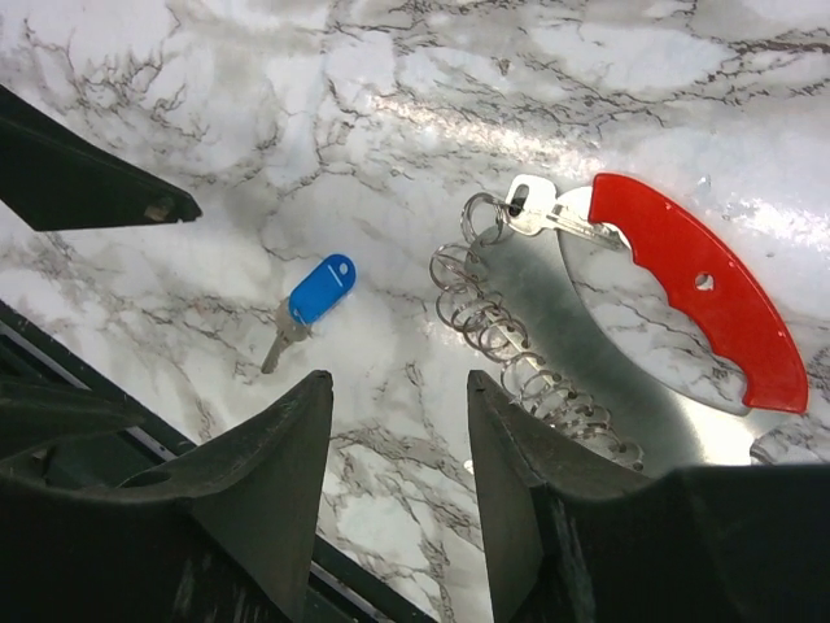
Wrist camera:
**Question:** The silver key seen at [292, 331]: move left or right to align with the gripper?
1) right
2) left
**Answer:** 1)

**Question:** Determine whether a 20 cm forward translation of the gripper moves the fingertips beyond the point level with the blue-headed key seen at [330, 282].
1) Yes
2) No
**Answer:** 1)

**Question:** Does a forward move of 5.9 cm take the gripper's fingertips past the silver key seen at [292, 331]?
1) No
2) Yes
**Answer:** 1)

